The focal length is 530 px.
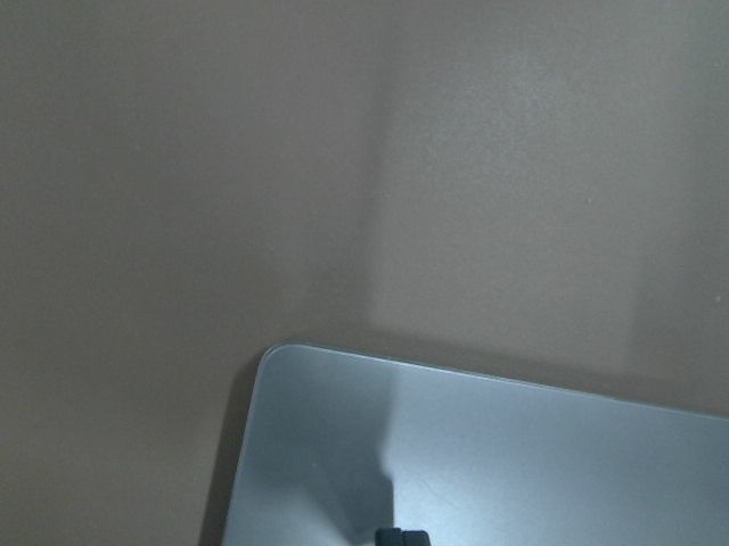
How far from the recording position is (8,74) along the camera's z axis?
0.520 feet

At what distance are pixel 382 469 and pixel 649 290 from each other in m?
0.125

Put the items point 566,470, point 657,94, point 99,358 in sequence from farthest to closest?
point 657,94 > point 566,470 > point 99,358

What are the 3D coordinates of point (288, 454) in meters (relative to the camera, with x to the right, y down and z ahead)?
(-0.024, 0.056, 0.167)

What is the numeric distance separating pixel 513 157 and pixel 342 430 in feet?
0.376

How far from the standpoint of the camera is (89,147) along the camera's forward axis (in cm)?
16.3

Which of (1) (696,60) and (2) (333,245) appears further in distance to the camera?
(1) (696,60)

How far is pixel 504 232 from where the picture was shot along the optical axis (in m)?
0.194

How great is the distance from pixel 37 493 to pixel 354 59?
171 millimetres

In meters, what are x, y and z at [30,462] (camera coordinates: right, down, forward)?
(-0.101, 0.056, 0.158)

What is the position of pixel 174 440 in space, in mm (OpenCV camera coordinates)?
(-60, 52, 167)

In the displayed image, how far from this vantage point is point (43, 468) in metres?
0.159

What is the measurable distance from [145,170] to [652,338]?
194 millimetres

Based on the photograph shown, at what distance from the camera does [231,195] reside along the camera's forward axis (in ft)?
0.566

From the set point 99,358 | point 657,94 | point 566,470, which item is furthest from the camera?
point 657,94

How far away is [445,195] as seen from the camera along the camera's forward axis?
0.189 metres

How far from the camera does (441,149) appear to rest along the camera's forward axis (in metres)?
0.189

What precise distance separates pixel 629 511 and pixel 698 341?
73mm

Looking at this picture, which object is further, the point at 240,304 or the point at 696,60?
the point at 696,60

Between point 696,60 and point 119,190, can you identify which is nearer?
point 119,190

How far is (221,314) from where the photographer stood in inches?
6.74

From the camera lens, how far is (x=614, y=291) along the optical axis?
0.203m
